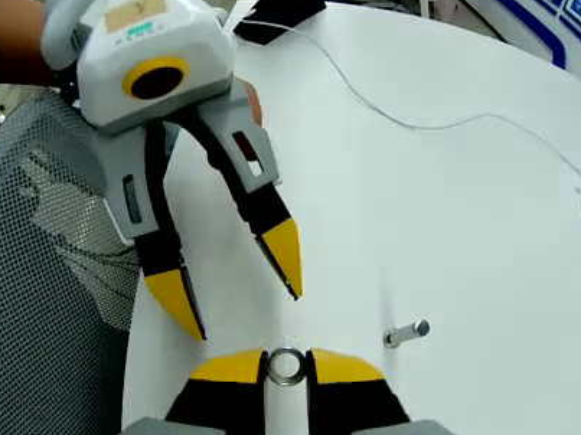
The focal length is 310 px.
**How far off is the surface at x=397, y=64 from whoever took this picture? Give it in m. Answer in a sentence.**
From the lens, the surface at x=397, y=64 is about 0.424m away.

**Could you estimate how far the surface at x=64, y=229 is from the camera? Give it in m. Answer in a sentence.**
In camera coordinates, the surface at x=64, y=229 has a depth of 0.201m.

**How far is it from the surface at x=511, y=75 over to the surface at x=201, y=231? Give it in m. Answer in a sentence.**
Taking depth into account, the surface at x=511, y=75 and the surface at x=201, y=231 are 0.652m apart.

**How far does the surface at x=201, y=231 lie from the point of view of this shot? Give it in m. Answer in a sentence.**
The range from the camera to the surface at x=201, y=231 is 0.271m.

